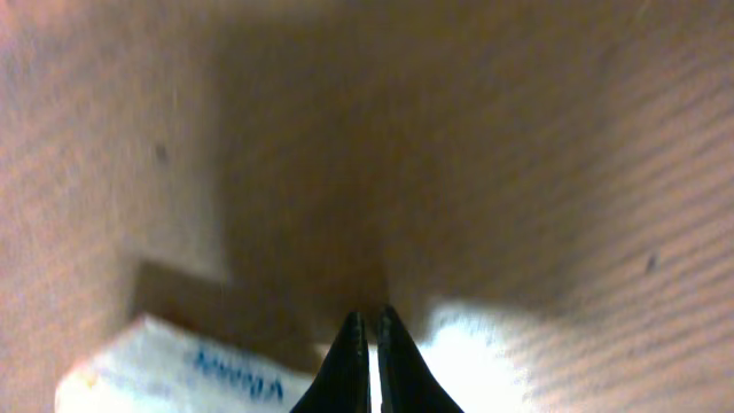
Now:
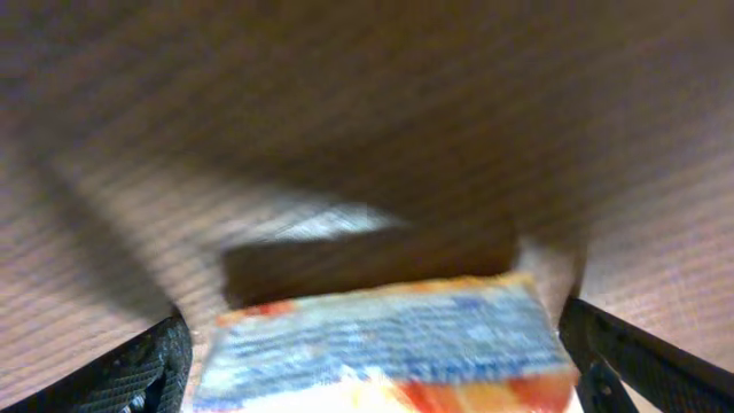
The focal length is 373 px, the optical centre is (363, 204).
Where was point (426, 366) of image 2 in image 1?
out of view
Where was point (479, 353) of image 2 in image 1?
out of view
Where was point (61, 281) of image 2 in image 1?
out of view
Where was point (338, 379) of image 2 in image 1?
out of view
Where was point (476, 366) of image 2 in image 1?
out of view
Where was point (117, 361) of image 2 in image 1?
on the gripper
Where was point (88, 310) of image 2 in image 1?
out of view
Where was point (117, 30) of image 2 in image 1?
out of view
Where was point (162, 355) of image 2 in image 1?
on the gripper
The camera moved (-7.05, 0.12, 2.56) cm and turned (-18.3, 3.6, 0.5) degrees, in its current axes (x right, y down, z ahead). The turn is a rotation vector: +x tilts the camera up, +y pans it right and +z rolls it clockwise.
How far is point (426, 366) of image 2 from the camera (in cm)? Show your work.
Same point in image 1: out of view, so can't triangulate
Depth by eye ~ 7.1 cm
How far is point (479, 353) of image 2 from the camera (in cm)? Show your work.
Same point in image 1: out of view, so can't triangulate
Depth by eye ~ 7.1 cm
